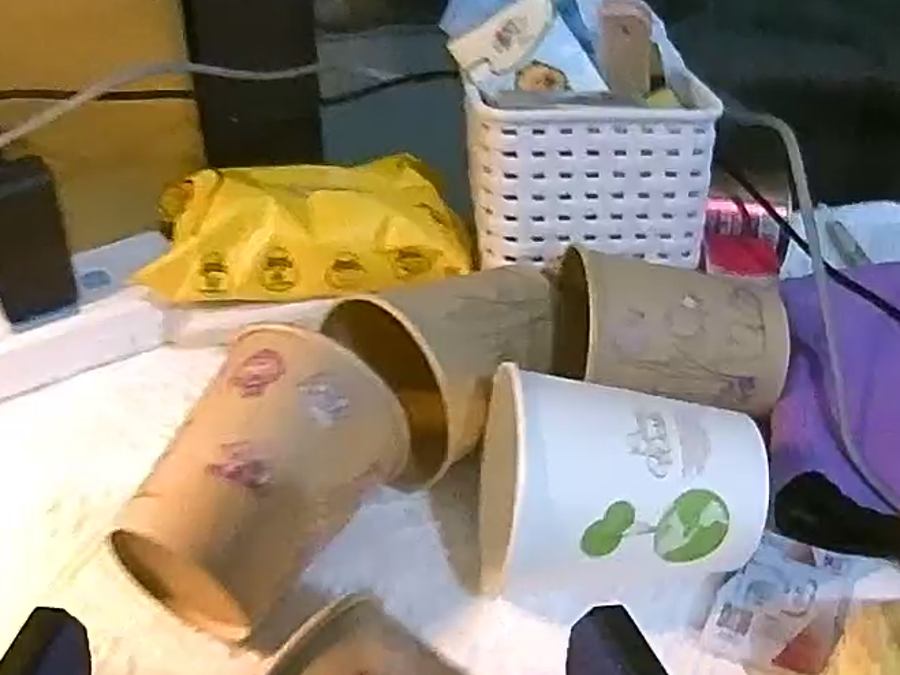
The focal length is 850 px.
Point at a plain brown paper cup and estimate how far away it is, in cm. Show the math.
Position in the image: (297, 428)
Opposite edges: (182, 425), (334, 534)
Size in pixels = √((334 - 182)² + (534 - 425)²) = 187 px
True size ≈ 5.6 cm
Depth = focal length × true size / size in pixels = 850 × 5.6 / 187 = 25.5 cm
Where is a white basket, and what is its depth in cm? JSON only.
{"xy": [570, 175], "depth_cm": 31.0}
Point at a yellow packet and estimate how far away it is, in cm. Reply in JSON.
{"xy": [251, 230], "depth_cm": 35.0}
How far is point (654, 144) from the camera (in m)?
0.298
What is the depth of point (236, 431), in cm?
24.6
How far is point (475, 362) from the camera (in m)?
0.275
